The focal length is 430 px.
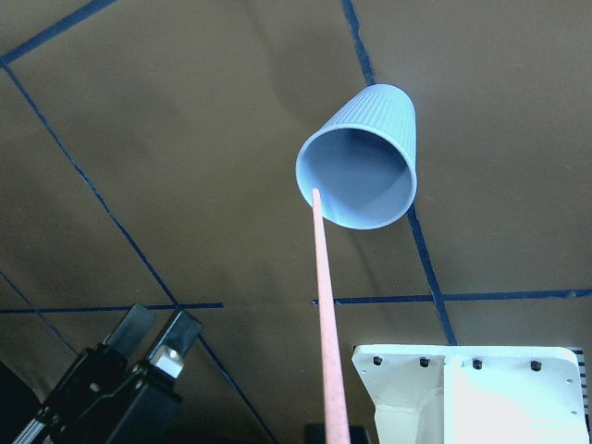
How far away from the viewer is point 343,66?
0.355 metres

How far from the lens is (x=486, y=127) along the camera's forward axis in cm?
34.6

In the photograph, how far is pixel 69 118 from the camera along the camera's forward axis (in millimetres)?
500

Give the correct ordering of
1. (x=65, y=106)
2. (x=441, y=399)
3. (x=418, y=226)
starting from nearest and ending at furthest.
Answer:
(x=418, y=226) < (x=65, y=106) < (x=441, y=399)

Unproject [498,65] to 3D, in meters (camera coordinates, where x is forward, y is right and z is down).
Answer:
(0.316, 0.149, -0.115)

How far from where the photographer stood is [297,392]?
0.702 meters

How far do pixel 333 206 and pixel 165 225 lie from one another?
0.309 meters

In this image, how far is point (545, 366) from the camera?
464 mm

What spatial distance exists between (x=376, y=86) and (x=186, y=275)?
39.2 cm

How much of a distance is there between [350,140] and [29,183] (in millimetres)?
492

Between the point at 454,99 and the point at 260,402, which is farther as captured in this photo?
the point at 260,402

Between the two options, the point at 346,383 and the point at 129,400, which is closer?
the point at 129,400

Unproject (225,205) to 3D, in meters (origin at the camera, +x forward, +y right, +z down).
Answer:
(0.500, -0.084, -0.017)

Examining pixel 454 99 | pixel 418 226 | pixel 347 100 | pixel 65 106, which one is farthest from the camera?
pixel 65 106

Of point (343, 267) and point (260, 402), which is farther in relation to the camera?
point (260, 402)

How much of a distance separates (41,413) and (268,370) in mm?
425

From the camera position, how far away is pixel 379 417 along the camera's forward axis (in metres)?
0.619

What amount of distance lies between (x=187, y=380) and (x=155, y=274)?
28.8cm

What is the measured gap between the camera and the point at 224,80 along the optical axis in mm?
400

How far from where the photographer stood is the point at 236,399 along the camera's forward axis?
0.794 metres

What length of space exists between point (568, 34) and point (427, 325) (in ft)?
1.090

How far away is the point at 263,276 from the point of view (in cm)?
55.4

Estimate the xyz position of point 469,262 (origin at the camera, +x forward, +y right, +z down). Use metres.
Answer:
(0.431, 0.174, 0.042)
